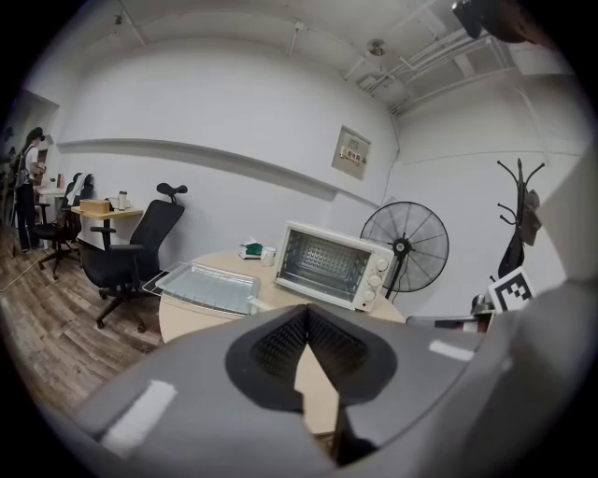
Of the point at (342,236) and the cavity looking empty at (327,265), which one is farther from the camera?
For the cavity looking empty at (327,265) versus the point at (342,236), the deeper object is the cavity looking empty at (327,265).
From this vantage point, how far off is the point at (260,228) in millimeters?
From the viewpoint of this photo, the point at (260,228) is 1429 millimetres away.
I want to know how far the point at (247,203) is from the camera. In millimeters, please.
The distance between the lens and the point at (247,203) is 1343 millimetres.
